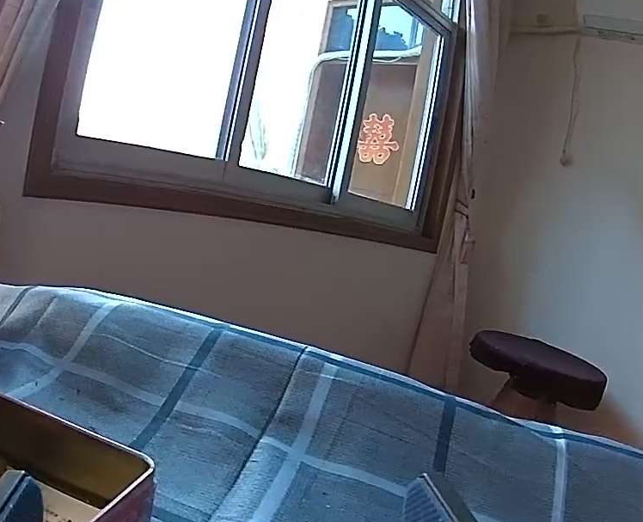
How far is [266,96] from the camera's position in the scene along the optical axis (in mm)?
1655

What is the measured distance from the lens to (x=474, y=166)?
2.364 metres

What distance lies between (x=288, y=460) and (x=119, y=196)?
104.6 cm

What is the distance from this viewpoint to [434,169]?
2346mm

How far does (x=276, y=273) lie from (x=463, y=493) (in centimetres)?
138.4

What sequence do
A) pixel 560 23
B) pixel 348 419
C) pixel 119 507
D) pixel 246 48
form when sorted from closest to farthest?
pixel 119 507 → pixel 348 419 → pixel 246 48 → pixel 560 23

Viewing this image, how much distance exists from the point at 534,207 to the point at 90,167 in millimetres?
2012

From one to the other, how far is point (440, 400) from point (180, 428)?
8.14 inches

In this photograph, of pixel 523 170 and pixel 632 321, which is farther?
pixel 523 170

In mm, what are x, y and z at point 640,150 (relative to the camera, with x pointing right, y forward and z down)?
(1497, 2091, -551)

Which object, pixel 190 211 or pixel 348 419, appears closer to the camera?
pixel 348 419

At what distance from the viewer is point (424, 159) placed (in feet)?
7.597

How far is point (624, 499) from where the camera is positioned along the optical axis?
34.5 centimetres

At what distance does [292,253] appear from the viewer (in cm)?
174.0

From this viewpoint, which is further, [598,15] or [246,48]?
[598,15]

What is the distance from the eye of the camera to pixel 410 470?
35.5 cm

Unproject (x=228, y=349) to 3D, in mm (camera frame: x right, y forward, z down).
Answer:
(-77, 430, 74)

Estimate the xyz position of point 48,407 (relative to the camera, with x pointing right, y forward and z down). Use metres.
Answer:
(-0.197, 0.336, 0.104)

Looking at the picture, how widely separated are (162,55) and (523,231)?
1.839 m

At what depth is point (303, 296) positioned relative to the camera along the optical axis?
5.986ft

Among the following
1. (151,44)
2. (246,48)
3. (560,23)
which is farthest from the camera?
(560,23)

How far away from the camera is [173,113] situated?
1.410 meters

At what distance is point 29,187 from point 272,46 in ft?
3.022
